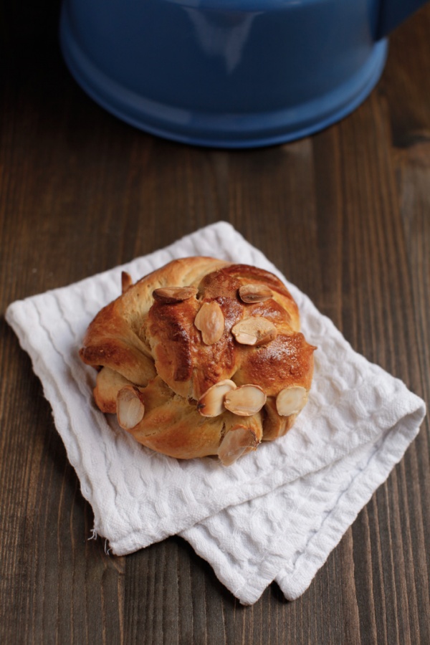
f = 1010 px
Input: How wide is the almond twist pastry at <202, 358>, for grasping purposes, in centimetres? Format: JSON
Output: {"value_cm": 9.7}
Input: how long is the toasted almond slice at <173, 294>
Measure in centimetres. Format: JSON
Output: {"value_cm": 1.8}
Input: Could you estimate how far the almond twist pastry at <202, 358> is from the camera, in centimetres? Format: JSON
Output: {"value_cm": 41.1}
